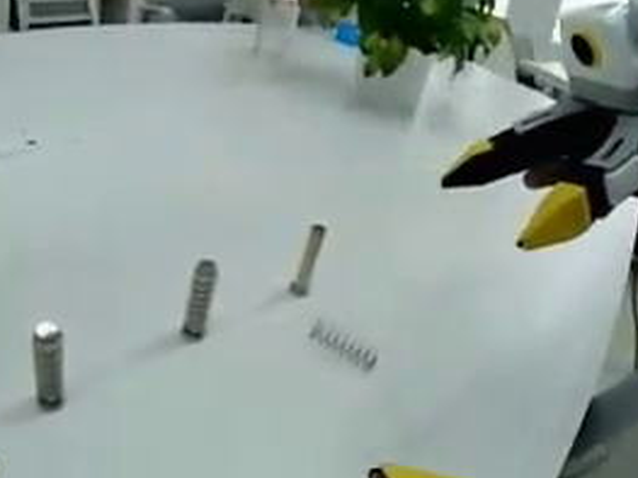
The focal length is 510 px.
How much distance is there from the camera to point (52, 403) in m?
0.248

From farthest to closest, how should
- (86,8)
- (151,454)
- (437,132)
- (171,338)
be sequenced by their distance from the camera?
(86,8)
(437,132)
(171,338)
(151,454)

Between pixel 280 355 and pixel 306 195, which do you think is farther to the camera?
pixel 306 195

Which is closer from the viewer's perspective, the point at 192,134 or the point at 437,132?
the point at 192,134

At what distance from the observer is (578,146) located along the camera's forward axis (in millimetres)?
328

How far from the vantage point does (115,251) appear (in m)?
0.383

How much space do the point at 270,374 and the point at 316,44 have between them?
1226mm

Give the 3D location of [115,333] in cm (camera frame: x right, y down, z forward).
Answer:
(-13.1, 6.3, 31.2)

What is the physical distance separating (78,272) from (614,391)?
453 millimetres

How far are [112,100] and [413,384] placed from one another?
22.00 inches

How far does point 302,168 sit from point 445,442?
1.252ft

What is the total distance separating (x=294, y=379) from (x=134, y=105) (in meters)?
0.502

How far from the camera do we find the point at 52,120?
567 millimetres

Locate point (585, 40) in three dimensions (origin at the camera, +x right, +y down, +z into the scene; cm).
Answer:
(18.4, -12.5, 28.9)

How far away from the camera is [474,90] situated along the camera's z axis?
1394 millimetres

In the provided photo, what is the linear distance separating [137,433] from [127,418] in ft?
0.036

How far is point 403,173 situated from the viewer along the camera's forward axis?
26.90 inches

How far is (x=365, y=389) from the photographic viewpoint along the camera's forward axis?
1.099 feet

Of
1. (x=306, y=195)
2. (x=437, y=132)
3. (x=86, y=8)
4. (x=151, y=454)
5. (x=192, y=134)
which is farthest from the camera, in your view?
(x=86, y=8)

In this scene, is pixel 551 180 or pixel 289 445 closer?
pixel 289 445

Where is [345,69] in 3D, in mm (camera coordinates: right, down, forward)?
(75, -397, 1170)

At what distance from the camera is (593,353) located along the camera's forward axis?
0.446m

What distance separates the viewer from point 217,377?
12.13 inches
